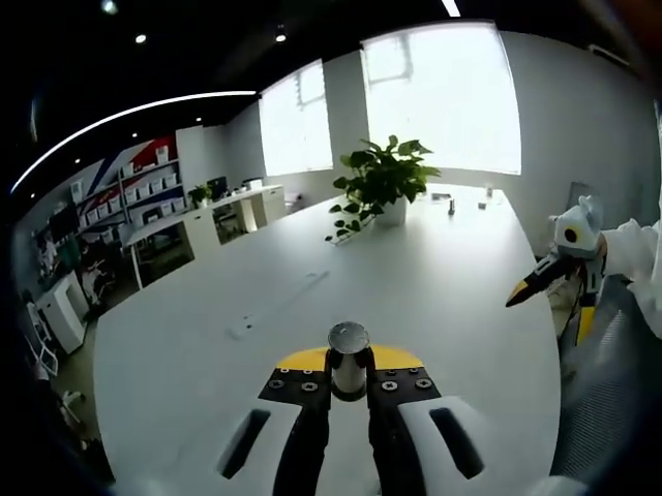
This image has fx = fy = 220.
Could you estimate how far the spot at pixel 323,102 is from the camera?
=> 2.66 meters
Please determine how far apart the spot at pixel 192,305 and the spot at pixel 446,156 are.
=> 2.51 meters
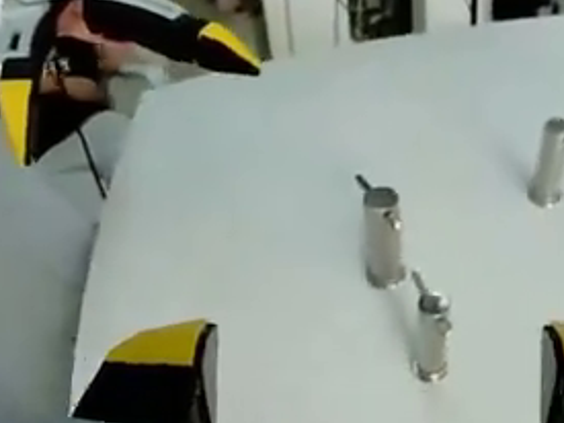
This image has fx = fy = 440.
Could you estimate how far the spot at pixel 263,122 is from the camera?
=> 0.44 meters
Please determine how far apart the spot at pixel 403,339 and the spot at pixel 400,380 are.
=> 0.03 meters
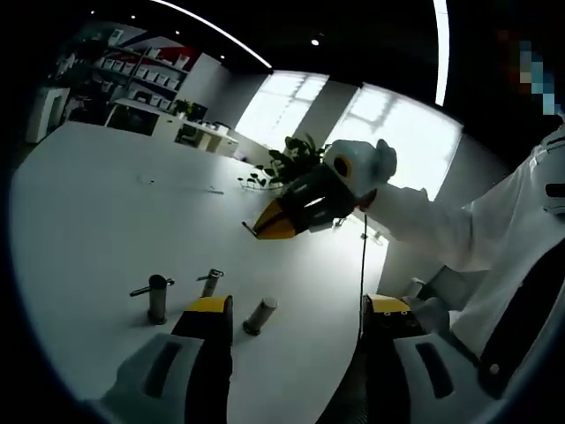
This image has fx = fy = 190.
Could you estimate how far the spot at pixel 183,111 is from the camera?
=> 2.33 meters
Please determine how far apart the spot at pixel 391,268 and the spot at pixel 403,178 are.
=> 1.19 meters
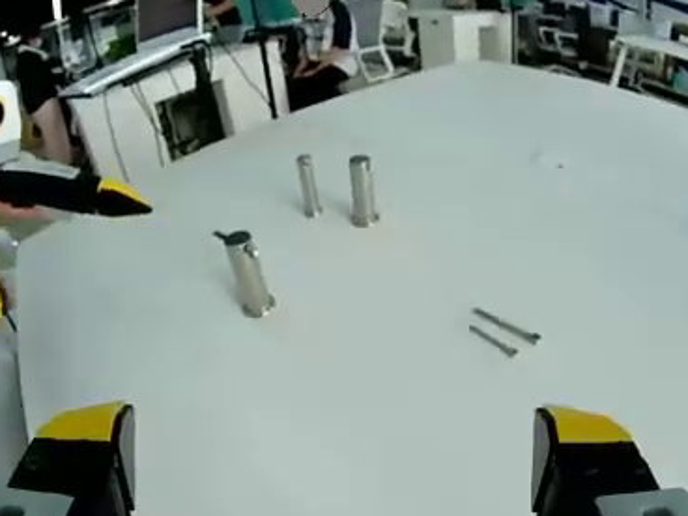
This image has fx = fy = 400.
Could you estimate how far the spot at pixel 253,466 is from the camera?
=> 0.19 meters
Please determine how far apart the spot at pixel 556,111 and the spot at pixel 552,395 are.
=> 0.58 meters
